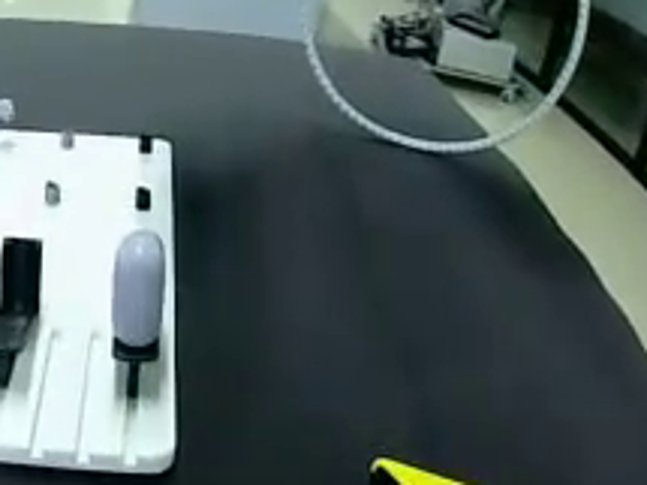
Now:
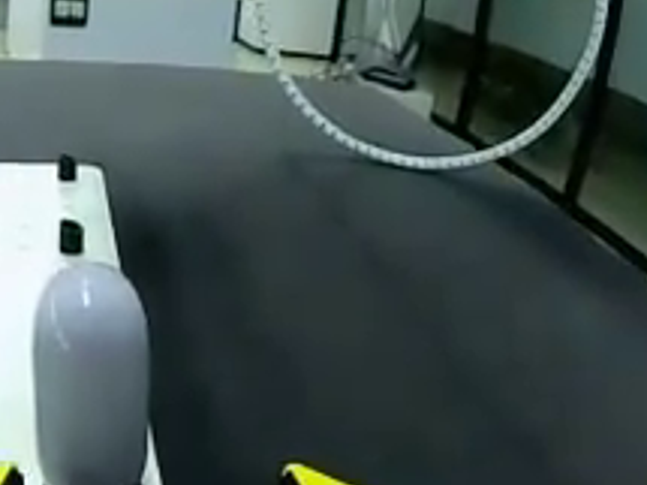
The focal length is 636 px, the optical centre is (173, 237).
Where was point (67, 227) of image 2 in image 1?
[141, 192]
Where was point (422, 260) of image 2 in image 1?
[388, 229]
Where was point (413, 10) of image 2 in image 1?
out of view
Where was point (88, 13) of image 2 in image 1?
out of view
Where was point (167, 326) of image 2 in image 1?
[197, 260]
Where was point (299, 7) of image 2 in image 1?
out of view
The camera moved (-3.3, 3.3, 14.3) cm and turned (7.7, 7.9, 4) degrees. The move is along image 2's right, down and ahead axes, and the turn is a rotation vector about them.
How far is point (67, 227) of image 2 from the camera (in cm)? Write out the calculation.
Match in image 1: (141, 192)
Lens distortion: small
Without the rotation = (141, 192) rotated by (-7.7, -7.9, -4) degrees = (52, 283)
Parallax in y = 283 - 227 = 56 px
Pixels from centre = 283 - 237 = 46 px
Depth = (focal length * move down - pixels from centre * move ahead) / parallax = (636 * 3.3 - 46 * 14.3) / 56 = (2098.8 - 657.8) / 56 = 1441 / 56 = 25.7 cm
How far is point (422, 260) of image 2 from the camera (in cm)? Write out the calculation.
Match in image 1: (388, 229)
Lens distortion: too large to triangulate
Depth ~ 30.2 cm
